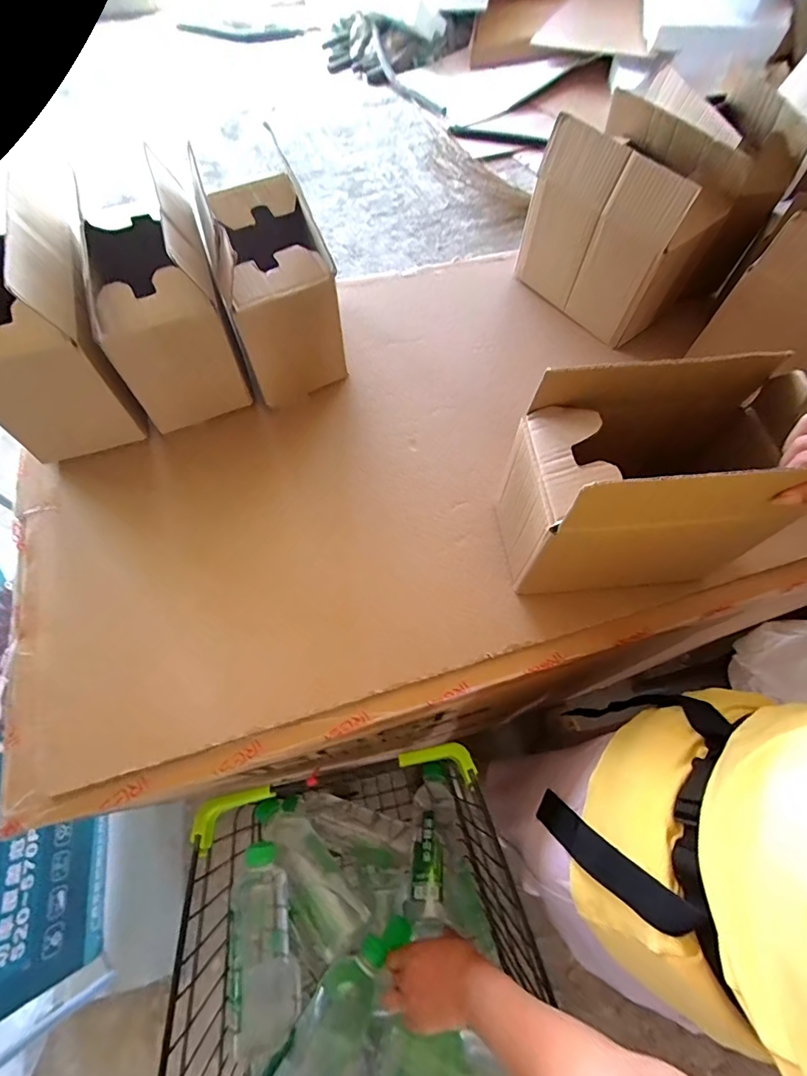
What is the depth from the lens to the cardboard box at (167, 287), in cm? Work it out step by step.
Edge pixels: (143, 143), (230, 413)
Physical size parallel to the image plane: about 36.1 cm
Apparent size = sqrt((230 - 143)^2 + (413 - 143)^2) = 284 px
Focal length: about 440 px
Depth = focal length * physical size / apparent size = 440 * 36.1 / 284 = 55.9 cm
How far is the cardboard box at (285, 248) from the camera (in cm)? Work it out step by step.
Edge pixels: (265, 123), (278, 408)
Physical size parallel to the image plane: about 39.1 cm
Apparent size = sqrt((278 - 265)^2 + (408 - 123)^2) = 285 px
Depth = focal length * physical size / apparent size = 440 * 39.1 / 285 = 60.4 cm
